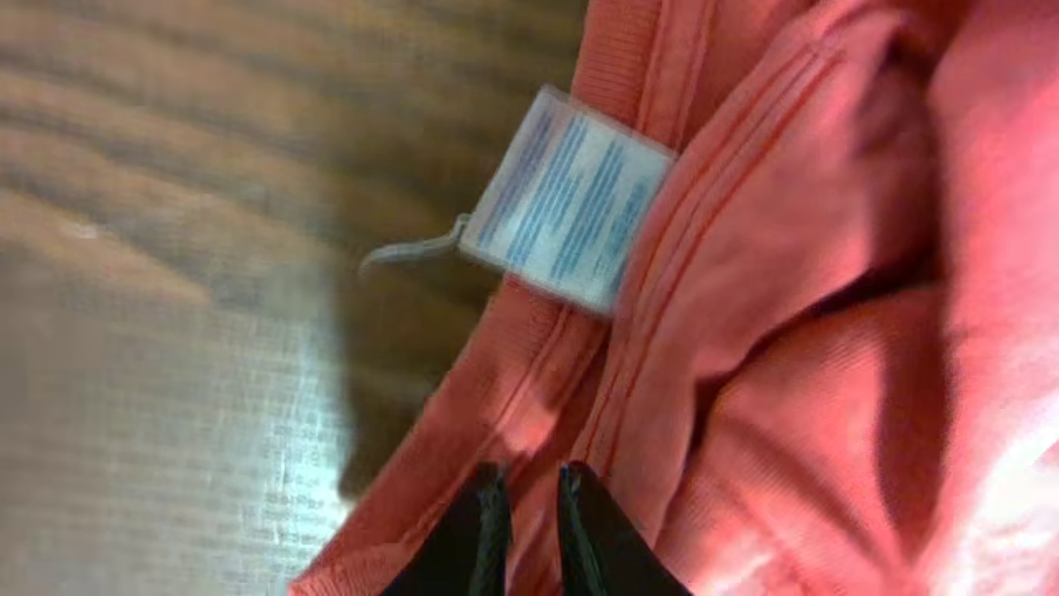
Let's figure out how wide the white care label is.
2.9 centimetres
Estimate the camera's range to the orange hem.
10.2 centimetres
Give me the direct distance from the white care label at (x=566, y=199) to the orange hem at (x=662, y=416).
4.6 centimetres
